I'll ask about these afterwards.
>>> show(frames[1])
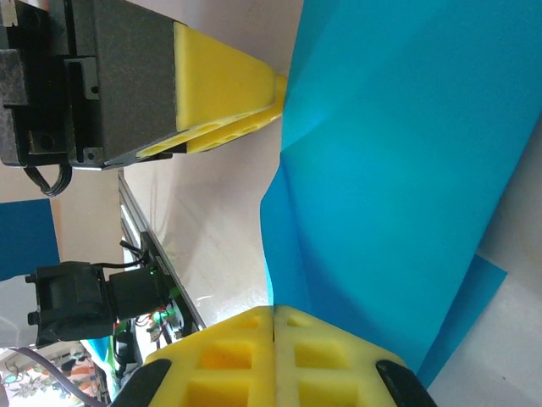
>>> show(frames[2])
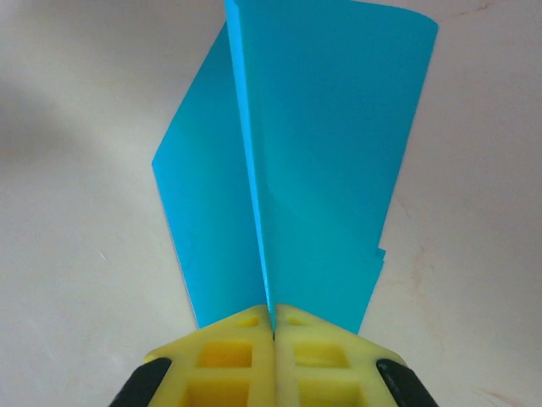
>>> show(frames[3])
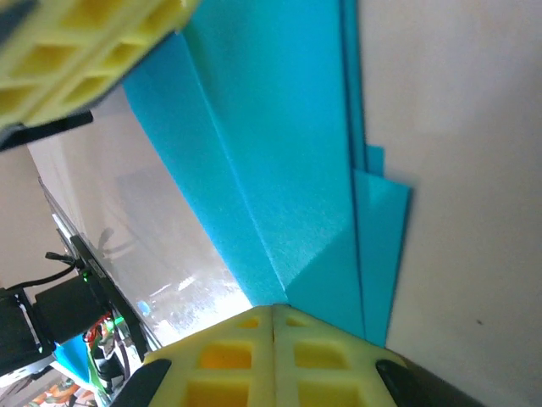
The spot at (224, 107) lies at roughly 7.7 cm from the camera.
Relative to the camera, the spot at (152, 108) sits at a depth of 10.8 cm.
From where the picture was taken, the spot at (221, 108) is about 7.8 cm away.
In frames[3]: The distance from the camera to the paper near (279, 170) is 7.1 cm.
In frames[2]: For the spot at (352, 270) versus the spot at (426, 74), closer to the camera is the spot at (352, 270).
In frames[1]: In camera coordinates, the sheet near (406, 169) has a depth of 11.4 cm.
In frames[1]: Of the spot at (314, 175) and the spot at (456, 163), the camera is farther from the spot at (314, 175).
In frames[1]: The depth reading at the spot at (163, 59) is 11.3 cm.
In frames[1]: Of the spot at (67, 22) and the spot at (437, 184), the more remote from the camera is the spot at (67, 22).
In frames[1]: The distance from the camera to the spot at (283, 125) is 16.2 cm.
